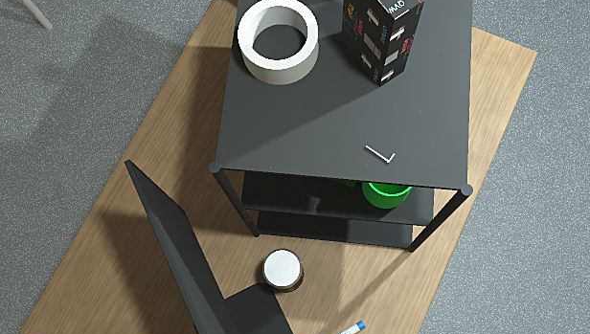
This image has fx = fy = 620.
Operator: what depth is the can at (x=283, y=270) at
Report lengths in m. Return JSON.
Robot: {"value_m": 1.142}
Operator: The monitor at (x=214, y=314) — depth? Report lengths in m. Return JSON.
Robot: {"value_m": 0.914}
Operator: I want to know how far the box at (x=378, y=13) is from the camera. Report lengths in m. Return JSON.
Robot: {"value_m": 0.661}
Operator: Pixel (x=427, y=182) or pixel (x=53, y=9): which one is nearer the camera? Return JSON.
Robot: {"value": "pixel (x=427, y=182)"}
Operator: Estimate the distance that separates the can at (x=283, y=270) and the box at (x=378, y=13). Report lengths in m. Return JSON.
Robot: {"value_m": 0.607}
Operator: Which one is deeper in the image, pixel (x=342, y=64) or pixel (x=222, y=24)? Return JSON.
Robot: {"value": "pixel (x=222, y=24)"}
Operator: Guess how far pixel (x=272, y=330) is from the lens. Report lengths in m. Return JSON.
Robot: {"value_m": 1.211}
